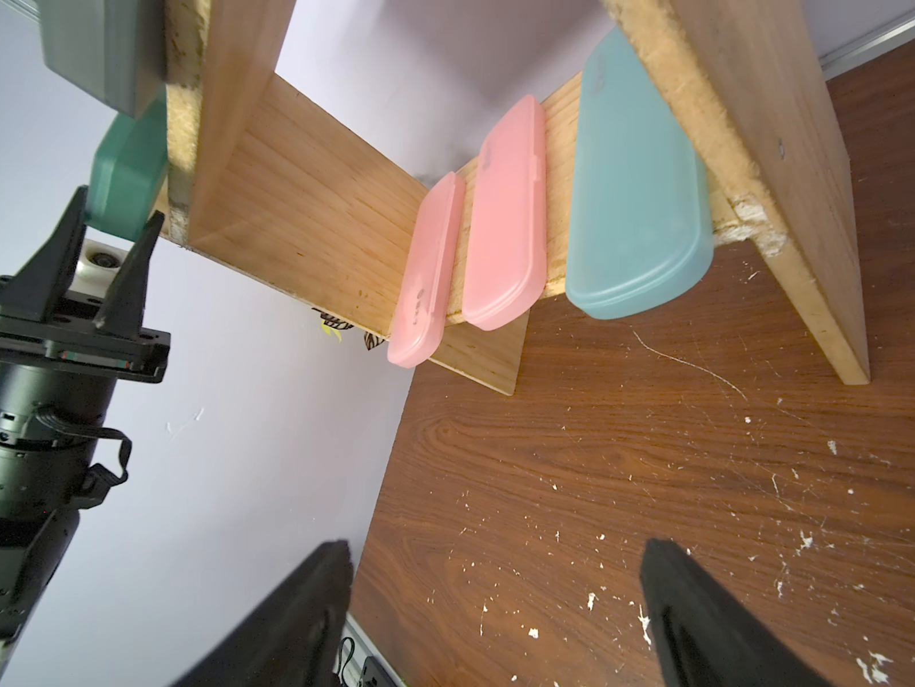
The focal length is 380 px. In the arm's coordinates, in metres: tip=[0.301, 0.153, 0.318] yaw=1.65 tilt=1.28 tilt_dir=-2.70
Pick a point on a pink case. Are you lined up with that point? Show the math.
Pink case: at (506, 251)
Going straight down, the gripper lands at: (830, 624)
Gap right in the image: about -0.046 m
Gap up in the image: about 0.200 m
Image right, in the arm's axes = (cos(yaw), sin(yaw)) = (cos(1.65), sin(1.65)) = (-0.079, 0.997)
Image up, in the arm's axes = (-sin(yaw), cos(yaw)) = (-0.997, -0.079)
Move = gap right * image right + gap up * image up = -0.046 * (-0.079, 0.997) + 0.200 * (-0.997, -0.079) = (-0.196, -0.062) m
Target = tip + move = (0.301, 0.153) + (-0.196, -0.062) = (0.105, 0.091) m
Distance to move = sqrt((-0.196)^2 + (-0.062)^2) = 0.206 m
Lined up (within 0.02 m)? 0.206 >= 0.02, so no
